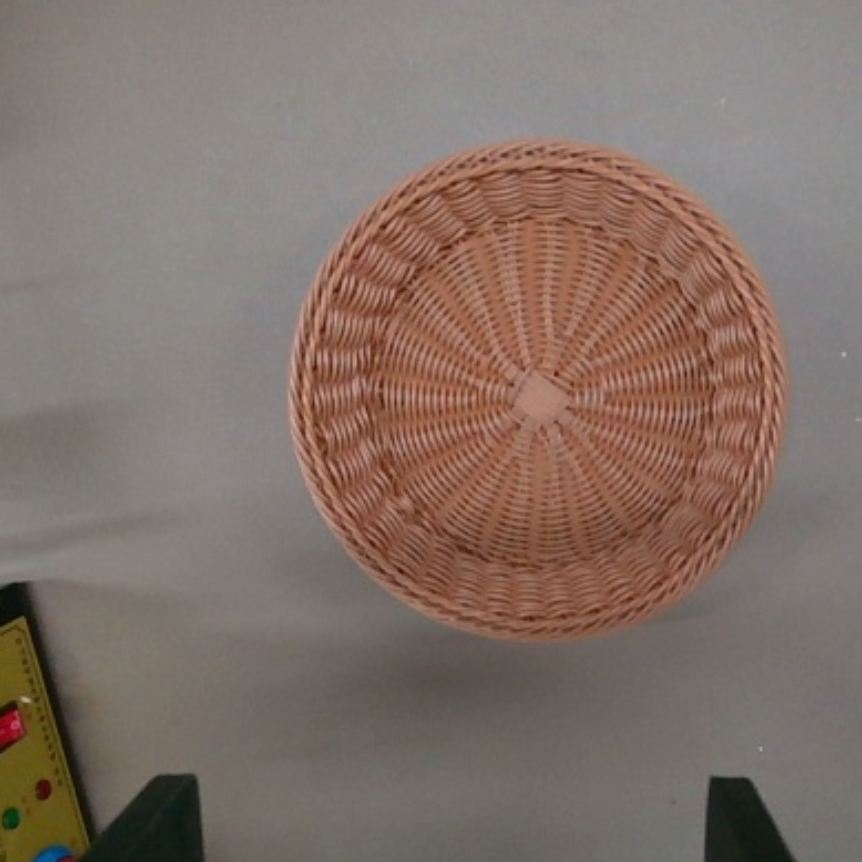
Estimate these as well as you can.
**What's the left-right separation from the fingertips to the basket seen at [539, 391] (metres)?**
0.024 meters right

**What vertical correction in the tool frame aligns the tool tip with the basket seen at [539, 391] (metres)?**
0.066 meters up

**Give me the range from the camera to the basket seen at [539, 391]. (Unit: metres)**
about 0.547 meters

